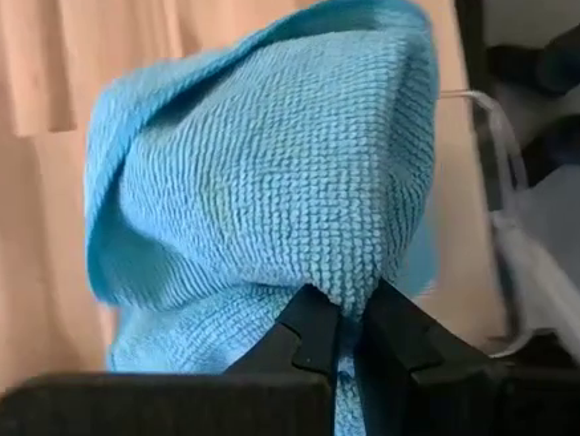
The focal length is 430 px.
the spot at <332, 83> → the spot at <275, 72> length (cm) ... 1.7
distance from camera to the spot at <159, 222> (cm) ... 11.6
camera range to the spot at <275, 72> (cm) ... 10.6
the spot at <469, 47> observed depth (cm) ... 36.3
the spot at <211, 307> or the spot at <574, 313> in front ... spot at <211, 307>
the spot at <332, 83> depth (cm) ... 9.6
camera range to the spot at <520, 294> (cm) ... 32.3
